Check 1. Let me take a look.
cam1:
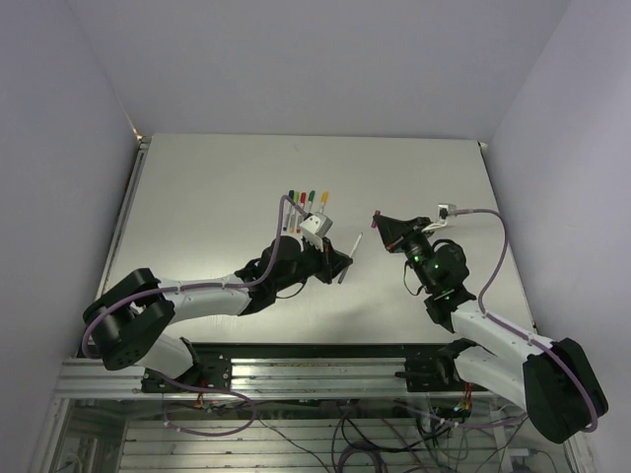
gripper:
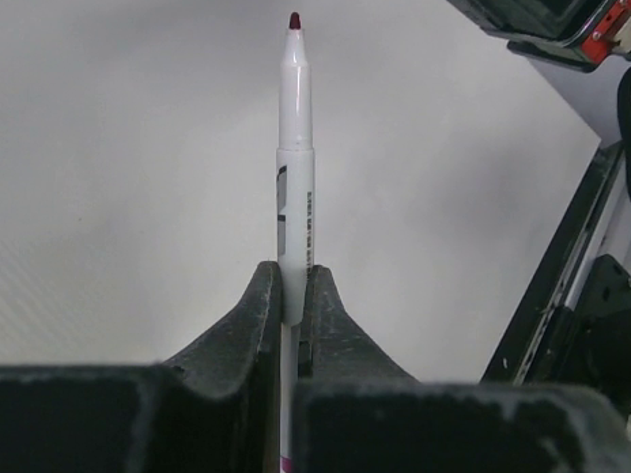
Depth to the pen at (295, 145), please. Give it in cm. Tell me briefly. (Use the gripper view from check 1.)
Depth: 13.3 centimeters.

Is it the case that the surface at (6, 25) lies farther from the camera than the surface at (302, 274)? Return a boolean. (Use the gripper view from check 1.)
True

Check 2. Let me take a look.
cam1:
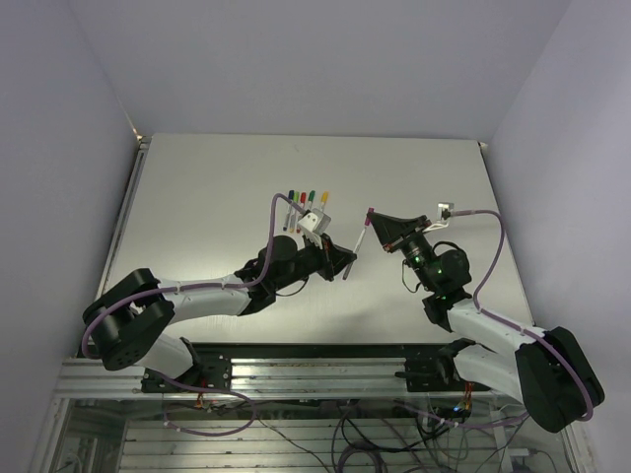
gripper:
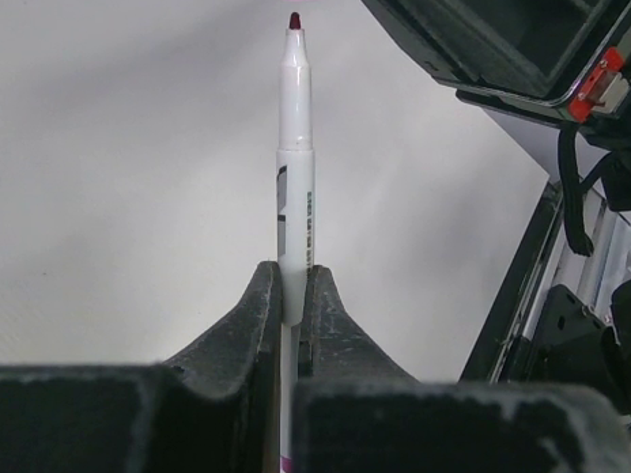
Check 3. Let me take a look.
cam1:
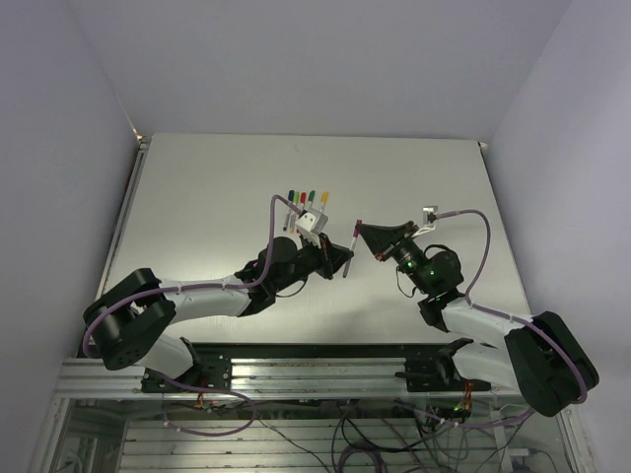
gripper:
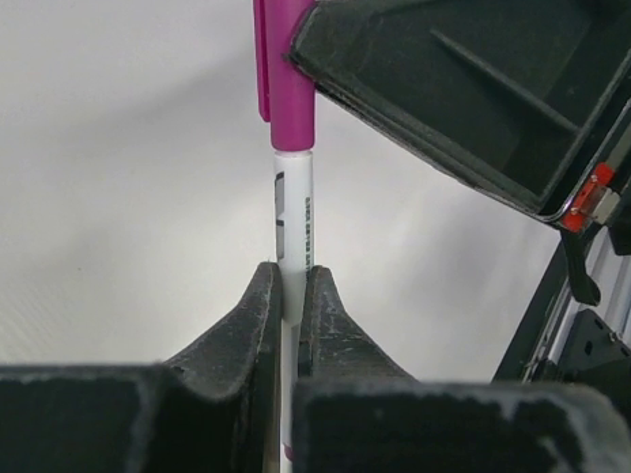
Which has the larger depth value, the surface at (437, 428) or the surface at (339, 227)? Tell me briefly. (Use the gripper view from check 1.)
The more distant is the surface at (339, 227).

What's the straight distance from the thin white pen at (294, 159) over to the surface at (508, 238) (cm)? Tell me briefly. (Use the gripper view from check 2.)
Best guess: 41.8 centimeters.

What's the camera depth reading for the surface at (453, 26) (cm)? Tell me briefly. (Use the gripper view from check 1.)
Close to 51.2 centimeters.

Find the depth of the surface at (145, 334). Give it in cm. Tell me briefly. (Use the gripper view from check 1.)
It's roughly 27.1 centimeters from the lens.

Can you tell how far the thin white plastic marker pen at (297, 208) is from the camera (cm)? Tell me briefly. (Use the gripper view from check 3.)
It's about 13.0 centimeters away.

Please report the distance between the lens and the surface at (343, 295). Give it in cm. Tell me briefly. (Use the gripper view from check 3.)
36.8 centimeters from the camera.

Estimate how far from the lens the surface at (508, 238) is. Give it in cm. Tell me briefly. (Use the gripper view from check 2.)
The surface at (508, 238) sits about 50.5 centimeters away.

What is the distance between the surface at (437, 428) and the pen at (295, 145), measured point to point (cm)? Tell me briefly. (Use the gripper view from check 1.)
That's roughly 10.7 centimeters.

